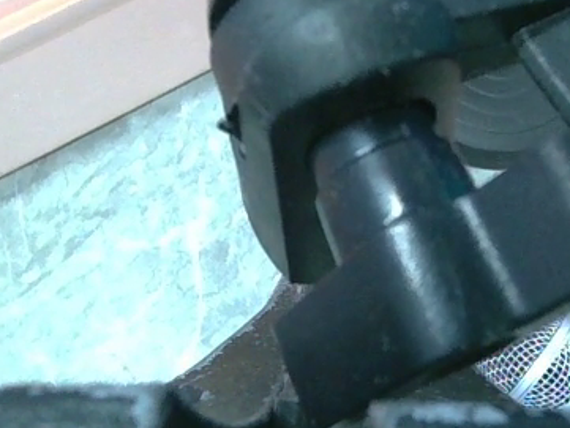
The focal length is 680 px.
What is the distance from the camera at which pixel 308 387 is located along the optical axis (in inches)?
3.09

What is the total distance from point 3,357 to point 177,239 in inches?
3.73

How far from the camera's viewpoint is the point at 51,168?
372 millimetres

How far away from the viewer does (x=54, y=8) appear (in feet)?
0.886

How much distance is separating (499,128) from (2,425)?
12.39 inches

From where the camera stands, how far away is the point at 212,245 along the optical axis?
343 mm

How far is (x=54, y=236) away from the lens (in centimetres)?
35.8

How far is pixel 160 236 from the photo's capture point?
349 millimetres

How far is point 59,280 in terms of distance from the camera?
0.350 metres

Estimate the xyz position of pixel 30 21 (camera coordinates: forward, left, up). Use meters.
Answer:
(0.270, 0.094, 0.072)

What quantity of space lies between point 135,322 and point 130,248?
3.7 cm

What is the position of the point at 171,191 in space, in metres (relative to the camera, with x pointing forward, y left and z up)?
(0.357, 0.055, 0.011)

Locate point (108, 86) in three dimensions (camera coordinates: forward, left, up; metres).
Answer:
(0.337, 0.082, 0.061)

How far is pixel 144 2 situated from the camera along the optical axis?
295 mm

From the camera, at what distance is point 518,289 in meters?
0.075

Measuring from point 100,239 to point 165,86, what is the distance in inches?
3.33

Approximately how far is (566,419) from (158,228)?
1.074ft
